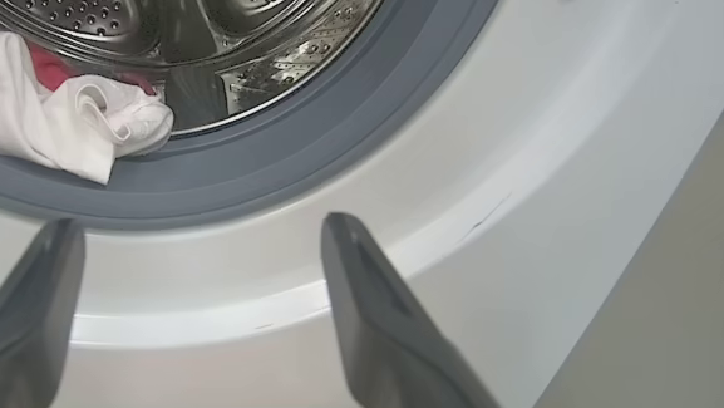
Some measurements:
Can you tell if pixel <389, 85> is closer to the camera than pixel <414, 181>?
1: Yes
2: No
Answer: 1
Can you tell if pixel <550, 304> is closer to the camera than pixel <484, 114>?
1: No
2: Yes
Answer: 1
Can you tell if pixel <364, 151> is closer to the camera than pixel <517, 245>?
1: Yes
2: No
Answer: 1
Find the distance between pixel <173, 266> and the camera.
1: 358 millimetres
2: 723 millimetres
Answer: 1
